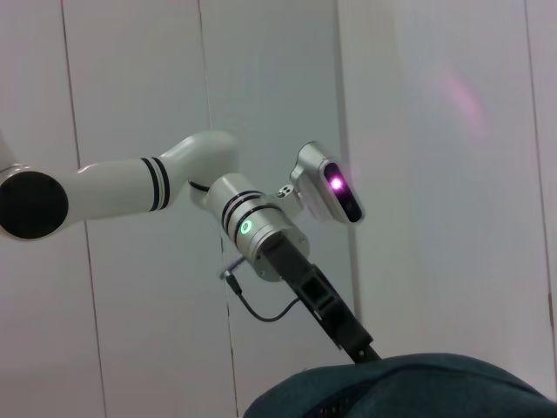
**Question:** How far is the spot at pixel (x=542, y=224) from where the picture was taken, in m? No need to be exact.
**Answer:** 0.66m

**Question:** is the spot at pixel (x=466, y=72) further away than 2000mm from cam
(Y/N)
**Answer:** N

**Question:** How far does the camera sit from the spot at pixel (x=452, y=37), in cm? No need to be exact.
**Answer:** 82cm

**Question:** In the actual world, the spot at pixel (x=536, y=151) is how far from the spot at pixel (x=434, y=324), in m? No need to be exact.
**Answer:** 0.42m

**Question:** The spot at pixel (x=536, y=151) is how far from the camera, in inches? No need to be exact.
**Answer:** 26in

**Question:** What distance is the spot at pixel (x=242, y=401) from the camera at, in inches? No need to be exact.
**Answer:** 55in

